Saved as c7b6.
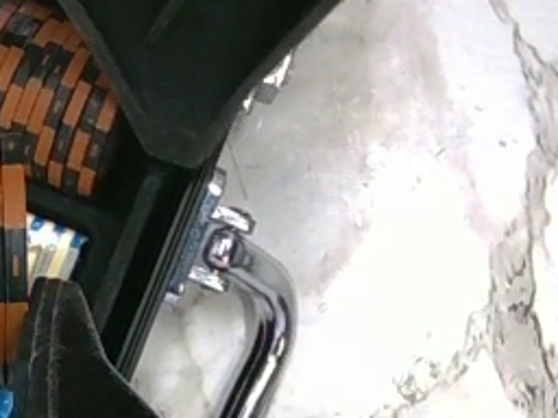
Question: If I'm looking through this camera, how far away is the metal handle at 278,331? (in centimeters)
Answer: about 24.2 cm

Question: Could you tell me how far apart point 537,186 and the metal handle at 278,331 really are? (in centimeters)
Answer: about 8.1 cm

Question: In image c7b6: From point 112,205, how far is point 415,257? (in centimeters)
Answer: about 8.6 cm

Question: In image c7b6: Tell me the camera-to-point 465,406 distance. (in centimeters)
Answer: about 25.9 cm

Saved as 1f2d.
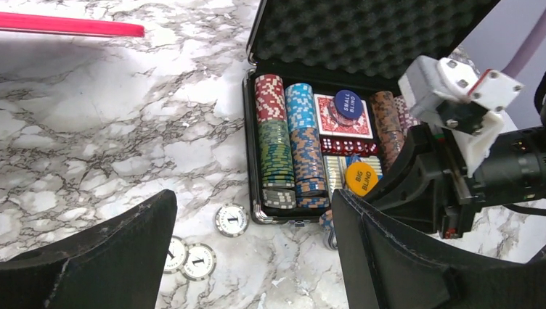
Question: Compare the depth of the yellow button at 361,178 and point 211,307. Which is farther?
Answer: the yellow button at 361,178

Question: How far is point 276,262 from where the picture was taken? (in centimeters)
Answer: about 37.6 cm

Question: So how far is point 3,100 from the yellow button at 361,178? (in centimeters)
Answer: about 42.6 cm

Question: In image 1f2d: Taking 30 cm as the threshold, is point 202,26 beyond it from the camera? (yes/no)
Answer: yes

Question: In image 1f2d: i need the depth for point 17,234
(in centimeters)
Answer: about 29.8 cm

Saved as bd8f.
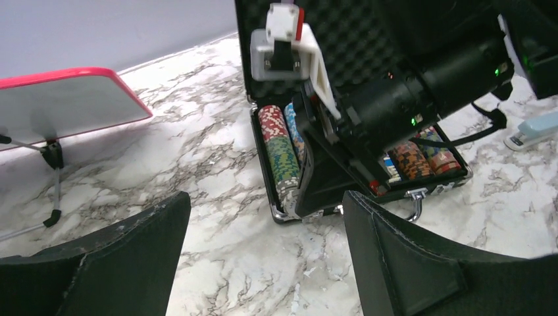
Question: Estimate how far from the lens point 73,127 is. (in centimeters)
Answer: about 39.2 cm

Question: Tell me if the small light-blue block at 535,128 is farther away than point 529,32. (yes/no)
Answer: yes

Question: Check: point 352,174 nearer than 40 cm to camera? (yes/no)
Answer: yes

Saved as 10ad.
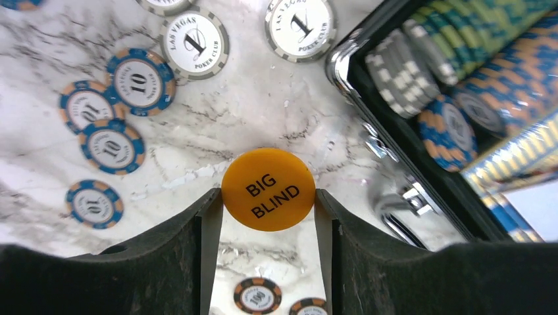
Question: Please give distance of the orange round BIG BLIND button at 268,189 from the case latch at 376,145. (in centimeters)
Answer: about 6.2 cm

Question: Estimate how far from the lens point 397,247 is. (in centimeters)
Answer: about 7.3 cm

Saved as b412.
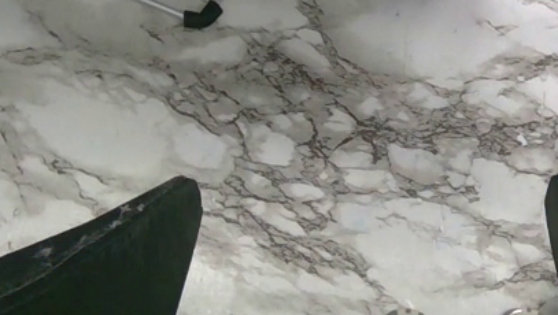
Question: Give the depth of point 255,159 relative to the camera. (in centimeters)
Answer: about 37.1 cm

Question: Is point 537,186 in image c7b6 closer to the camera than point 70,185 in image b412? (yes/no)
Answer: yes

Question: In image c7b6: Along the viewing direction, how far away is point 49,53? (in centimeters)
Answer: about 20.5 cm

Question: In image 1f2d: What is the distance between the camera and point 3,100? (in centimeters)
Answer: about 33.7 cm

